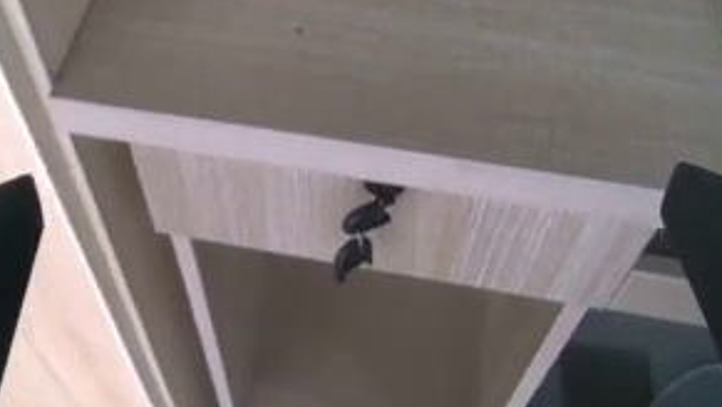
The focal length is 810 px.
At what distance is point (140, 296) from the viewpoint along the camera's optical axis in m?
0.587

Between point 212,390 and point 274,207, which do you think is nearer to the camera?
point 274,207

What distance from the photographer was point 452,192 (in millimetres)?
403

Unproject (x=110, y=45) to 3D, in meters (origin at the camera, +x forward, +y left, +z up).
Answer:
(0.405, 0.128, 0.080)

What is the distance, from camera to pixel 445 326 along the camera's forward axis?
97.2 centimetres

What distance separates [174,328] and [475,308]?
421 millimetres

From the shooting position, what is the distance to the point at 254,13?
0.425m

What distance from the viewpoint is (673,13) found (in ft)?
1.463

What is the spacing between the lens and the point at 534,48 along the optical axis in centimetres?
42.6

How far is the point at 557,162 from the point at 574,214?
0.172 feet

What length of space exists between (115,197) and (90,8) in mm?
129

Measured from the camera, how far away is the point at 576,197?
39.3 cm

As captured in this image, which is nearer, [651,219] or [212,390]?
[651,219]

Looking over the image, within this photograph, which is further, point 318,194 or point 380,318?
point 380,318

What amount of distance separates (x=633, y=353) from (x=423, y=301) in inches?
11.86

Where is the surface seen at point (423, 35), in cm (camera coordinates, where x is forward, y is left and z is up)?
(42.5, -3.1, 8.5)

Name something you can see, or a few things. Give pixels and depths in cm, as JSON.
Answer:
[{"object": "drawer handle", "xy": [358, 244], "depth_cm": 43.7}]

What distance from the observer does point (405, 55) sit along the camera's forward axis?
1.367ft
